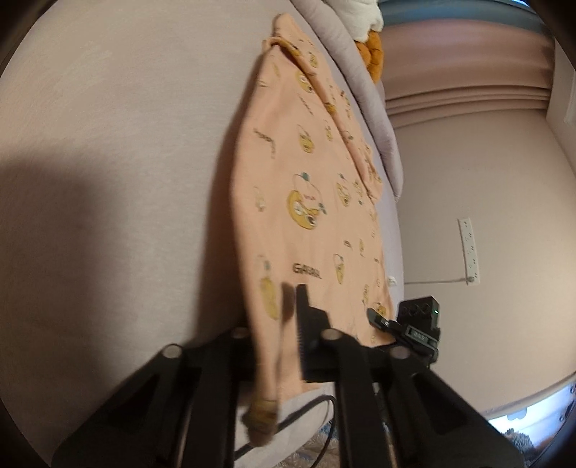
Q: Please tell me the depth of pixel (414, 163) as seen from the camera. In mm, please. Leave out the unit.
A: 1279
Q: Please report the distance between the lens and pixel (426, 169). In mm, please. Leave out the unit.
A: 1217
Q: Would pixel (202, 347) be more than 40 millimetres from the camera in this shot?
A: yes
Q: At what distance from the camera does pixel (340, 52) appear in mm? Leave out the unit.
A: 389
Q: Based on this photo, what's the distance between pixel (258, 174) and pixel (286, 243) in mm? Leave out the unit.
A: 40
